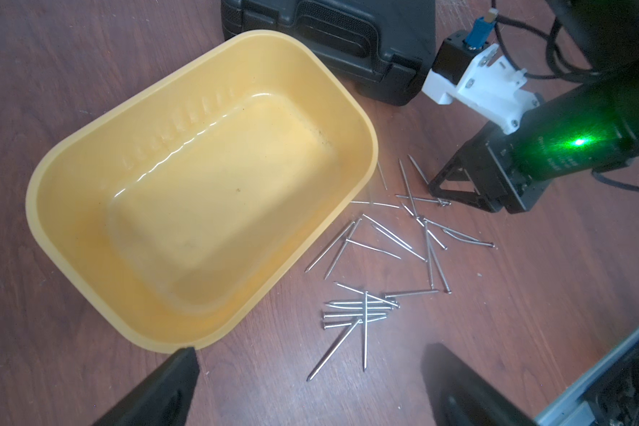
Tool tip moves 35 centimetres along its heading. Still short of the black moulded case located at <346, 30> afterwards? Write 1 for yes and 0 for no.
0
How should I move — left/right, up/down — so the gripper aims at the black moulded case located at <346, 30>? No need to be exact. Write numbers in words.
right four centimetres, up fourteen centimetres
